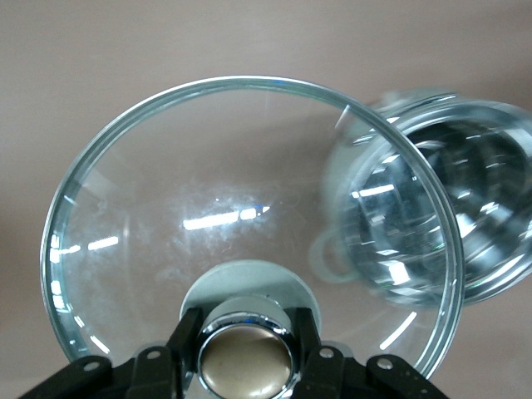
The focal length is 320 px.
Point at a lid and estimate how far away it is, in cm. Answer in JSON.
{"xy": [220, 170], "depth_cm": 43.0}
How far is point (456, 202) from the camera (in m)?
0.414
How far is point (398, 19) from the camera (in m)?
0.392
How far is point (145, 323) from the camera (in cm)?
25.2
